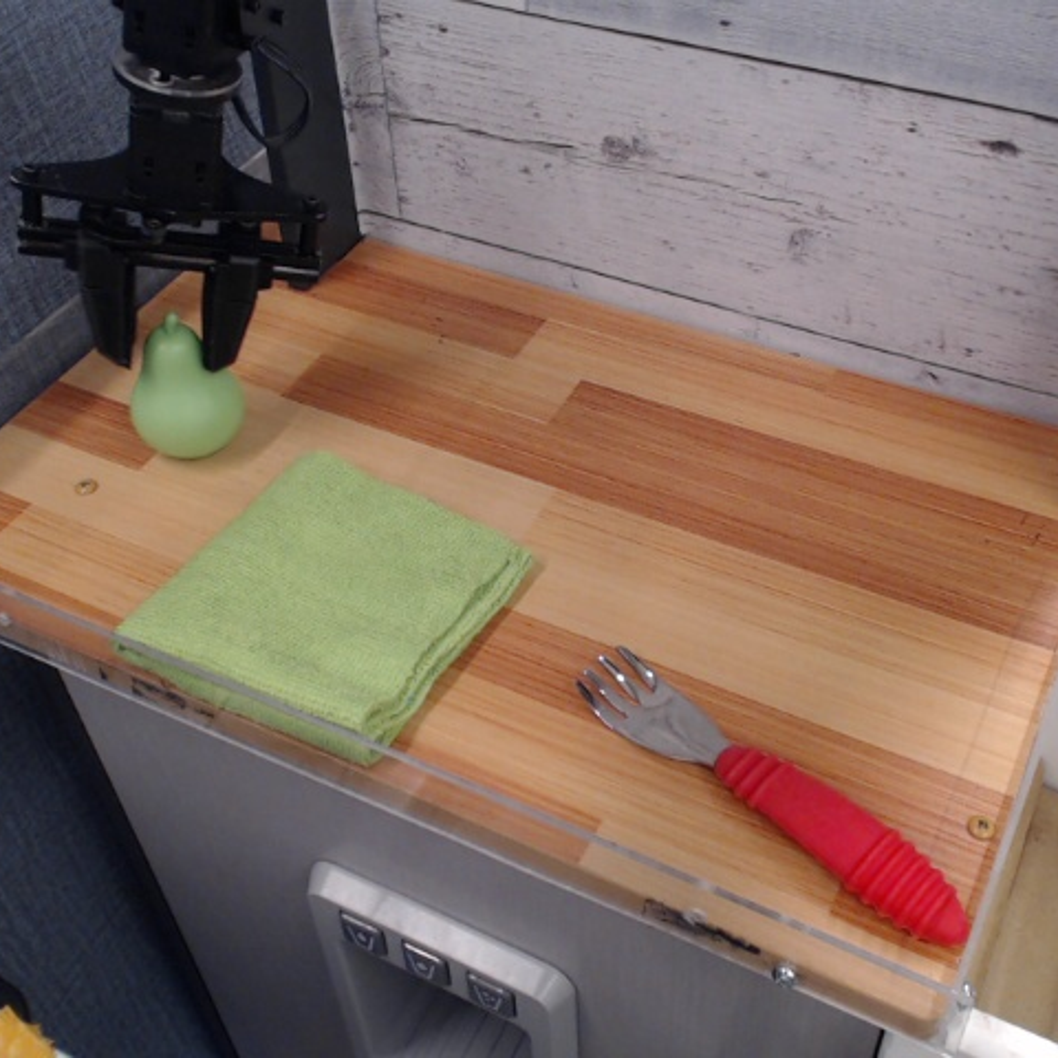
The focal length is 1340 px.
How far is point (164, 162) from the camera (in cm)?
43.3
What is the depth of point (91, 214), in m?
0.450
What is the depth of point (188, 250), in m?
0.463
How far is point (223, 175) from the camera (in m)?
0.467
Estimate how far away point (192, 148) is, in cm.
43.1
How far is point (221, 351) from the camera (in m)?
0.483
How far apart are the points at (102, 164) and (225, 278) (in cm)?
5.5
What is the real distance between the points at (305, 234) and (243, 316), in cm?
3.6
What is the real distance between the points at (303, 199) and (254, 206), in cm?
1.8
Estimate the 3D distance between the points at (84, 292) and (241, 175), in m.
0.067
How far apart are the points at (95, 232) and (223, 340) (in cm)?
5.6
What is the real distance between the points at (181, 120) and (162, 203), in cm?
3.1
